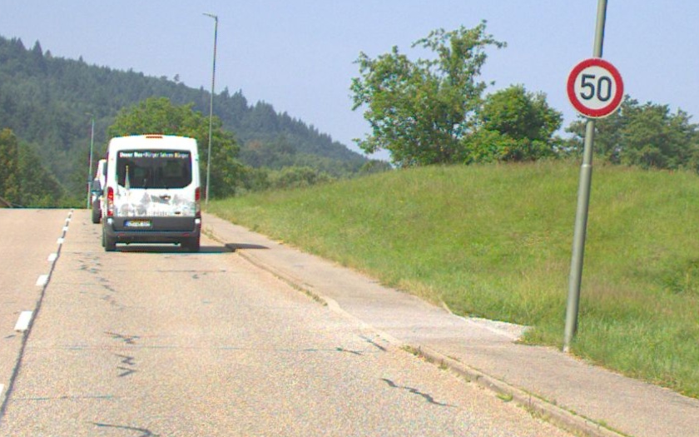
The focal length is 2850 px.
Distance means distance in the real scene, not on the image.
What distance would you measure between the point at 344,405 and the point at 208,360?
16.5 feet

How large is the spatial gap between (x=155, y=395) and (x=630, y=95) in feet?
27.6

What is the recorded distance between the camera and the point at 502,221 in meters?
55.8

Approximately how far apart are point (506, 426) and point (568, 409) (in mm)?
647

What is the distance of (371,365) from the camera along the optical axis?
25.0m

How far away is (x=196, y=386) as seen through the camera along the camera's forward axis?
72.6 ft

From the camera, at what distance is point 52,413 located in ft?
63.1

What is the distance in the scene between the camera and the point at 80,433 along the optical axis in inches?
707

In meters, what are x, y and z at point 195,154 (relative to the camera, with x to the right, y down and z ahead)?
(-3.19, -1.33, 59.38)

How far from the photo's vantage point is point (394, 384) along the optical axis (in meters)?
22.7

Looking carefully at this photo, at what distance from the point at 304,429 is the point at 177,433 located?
81 cm

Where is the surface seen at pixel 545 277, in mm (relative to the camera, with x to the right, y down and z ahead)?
(2987, 902, 43479)

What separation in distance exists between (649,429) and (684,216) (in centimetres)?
3951

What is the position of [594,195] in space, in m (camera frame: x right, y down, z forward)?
(5.04, -0.47, 58.55)

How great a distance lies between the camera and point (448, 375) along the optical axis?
23.9 m

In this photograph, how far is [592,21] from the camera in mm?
27848

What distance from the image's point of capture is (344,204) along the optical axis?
237ft
